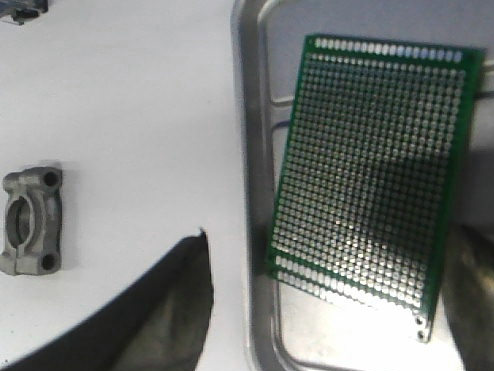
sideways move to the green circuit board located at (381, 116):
0.7 inches to the right
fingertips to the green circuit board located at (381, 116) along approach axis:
1.9 inches
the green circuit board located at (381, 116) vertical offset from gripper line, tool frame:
0.9 inches up
